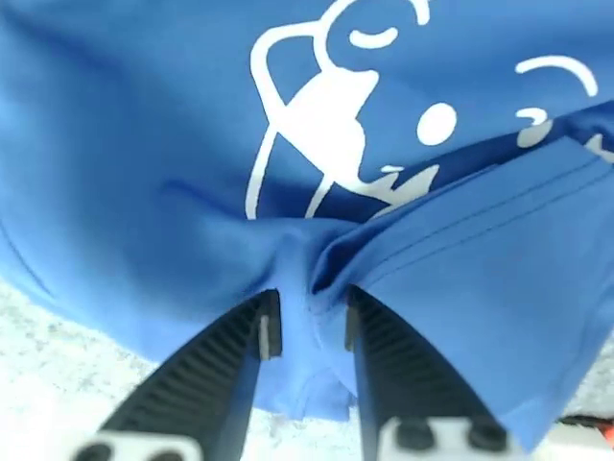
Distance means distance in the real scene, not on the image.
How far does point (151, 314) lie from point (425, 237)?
3.27 inches

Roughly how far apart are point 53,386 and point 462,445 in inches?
6.30

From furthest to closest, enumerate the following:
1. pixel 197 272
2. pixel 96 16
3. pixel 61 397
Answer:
1. pixel 61 397
2. pixel 197 272
3. pixel 96 16

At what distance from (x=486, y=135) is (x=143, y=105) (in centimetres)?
9.5

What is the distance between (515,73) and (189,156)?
0.09 metres

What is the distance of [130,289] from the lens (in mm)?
120

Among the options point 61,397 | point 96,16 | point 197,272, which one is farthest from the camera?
point 61,397

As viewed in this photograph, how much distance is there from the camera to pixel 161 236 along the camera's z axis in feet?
0.40

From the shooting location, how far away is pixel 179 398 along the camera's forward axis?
0.09 meters

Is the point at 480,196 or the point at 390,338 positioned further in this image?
the point at 480,196

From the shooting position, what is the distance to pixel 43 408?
0.18m

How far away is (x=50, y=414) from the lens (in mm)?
179

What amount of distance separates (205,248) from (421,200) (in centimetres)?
6.6

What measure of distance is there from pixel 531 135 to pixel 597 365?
147 mm

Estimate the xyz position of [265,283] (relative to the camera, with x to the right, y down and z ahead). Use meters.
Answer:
(-0.012, 0.016, 0.132)

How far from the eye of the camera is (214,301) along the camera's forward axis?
129 millimetres

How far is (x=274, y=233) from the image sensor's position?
0.419ft

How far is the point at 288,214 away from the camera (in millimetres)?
137

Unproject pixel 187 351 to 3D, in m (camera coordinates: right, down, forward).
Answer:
(-0.028, 0.028, 0.103)

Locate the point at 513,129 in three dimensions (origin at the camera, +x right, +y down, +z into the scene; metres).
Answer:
(0.059, -0.029, 0.124)

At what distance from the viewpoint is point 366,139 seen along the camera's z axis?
0.411 ft

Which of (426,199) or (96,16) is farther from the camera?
(426,199)
